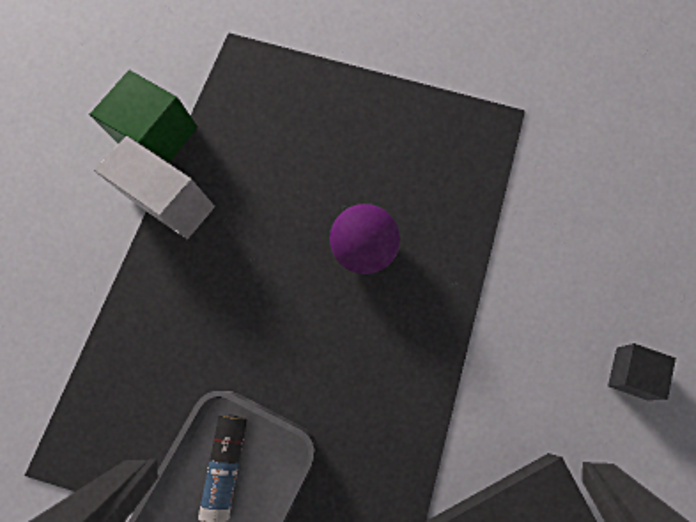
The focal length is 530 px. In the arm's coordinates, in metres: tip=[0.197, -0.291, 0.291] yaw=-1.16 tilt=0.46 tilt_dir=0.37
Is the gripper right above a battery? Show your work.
Battery: at (222, 469)
Going straight down, the gripper lands at: (381, 426)
Gap right in the image ≈ -0.113 m
Gap up in the image ≈ -0.029 m
Image right, in the arm's axes = (cos(yaw), sin(yaw)) = (cos(-1.16), sin(-1.16)) = (0.399, -0.917)
Image up, in the arm's axes = (-sin(yaw), cos(yaw)) = (0.917, 0.399)
Move = gap right × image right + gap up × image up = -0.113 × (0.399, -0.917) + (-0.029) × (0.917, 0.399) = (-0.072, 0.092) m
Target = tip + move = (0.197, -0.291) + (-0.072, 0.092) = (0.125, -0.199) m
Length of the move = √((-0.072)² + 0.092²) = 0.117 m
Lined up (within 0.02 m)? 0.117 ≥ 0.02, so no
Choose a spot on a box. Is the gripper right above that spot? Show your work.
Box: at (154, 186)
Going straight down, the gripper lands at: (381, 426)
Gap right in the image ≈ -0.175 m
Gap up in the image ≈ 0.174 m
Image right, in the arm's axes = (cos(yaw), sin(yaw)) = (cos(-1.16), sin(-1.16)) = (0.399, -0.917)
Image up, in the arm's axes = (-sin(yaw), cos(yaw)) = (0.917, 0.399)
Move = gap right × image right + gap up × image up = -0.175 × (0.399, -0.917) + 0.174 × (0.917, 0.399) = (0.090, 0.230) m
Target = tip + move = (0.197, -0.291) + (0.090, 0.230) = (0.287, -0.061) m
Length of the move = √(0.090² + 0.230²) = 0.247 m
Lined up (within 0.02 m)? 0.247 ≥ 0.02, so no
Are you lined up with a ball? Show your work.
Ball: at (365, 239)
Going straight down, the gripper lands at: (381, 426)
Gap right in the image ≈ -0.014 m
Gap up in the image ≈ 0.136 m
Image right, in the arm's axes = (cos(yaw), sin(yaw)) = (cos(-1.16), sin(-1.16)) = (0.399, -0.917)
Image up, in the arm's axes = (-sin(yaw), cos(yaw)) = (0.917, 0.399)
Move = gap right × image right + gap up × image up = -0.014 × (0.399, -0.917) + 0.136 × (0.917, 0.399) = (0.119, 0.067) m
Target = tip + move = (0.197, -0.291) + (0.119, 0.067) = (0.316, -0.224) m
Length of the move = √(0.119² + 0.067²) = 0.137 m
Lined up (within 0.02 m)? 0.137 ≥ 0.02, so no
